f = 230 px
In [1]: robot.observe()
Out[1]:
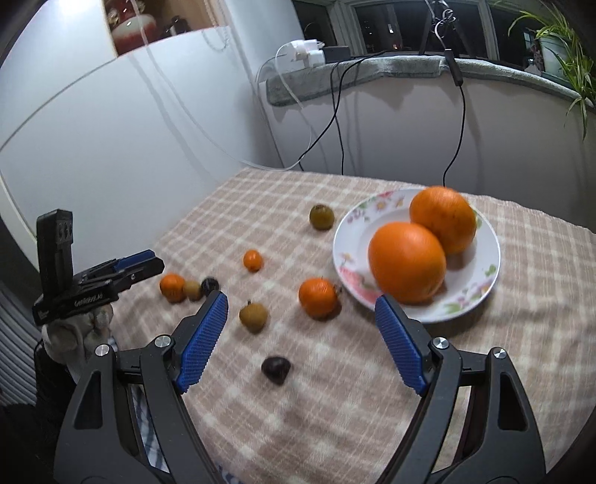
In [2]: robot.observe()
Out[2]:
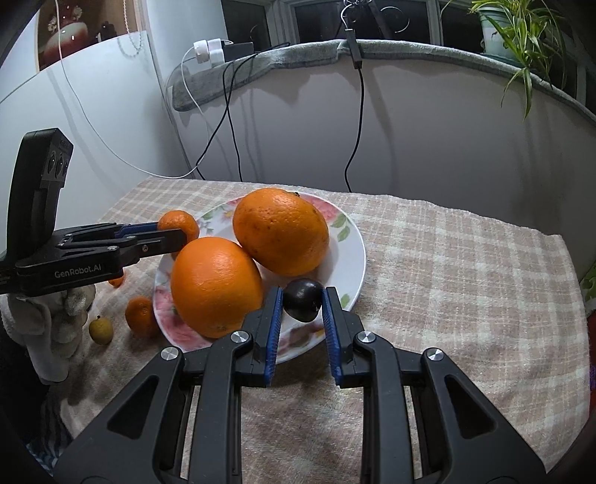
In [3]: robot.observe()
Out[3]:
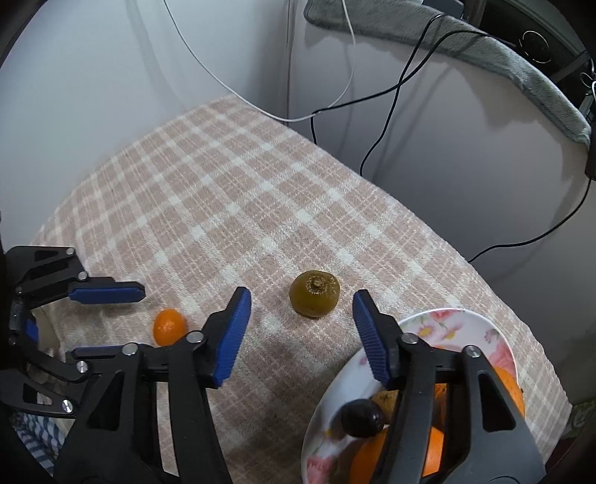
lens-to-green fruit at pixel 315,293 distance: 14 cm
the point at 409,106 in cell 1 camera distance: 36 cm
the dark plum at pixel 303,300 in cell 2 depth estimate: 12 cm
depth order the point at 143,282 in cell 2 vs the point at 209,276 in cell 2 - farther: The point at 143,282 in cell 2
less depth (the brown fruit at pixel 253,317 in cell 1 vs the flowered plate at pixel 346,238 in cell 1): The brown fruit
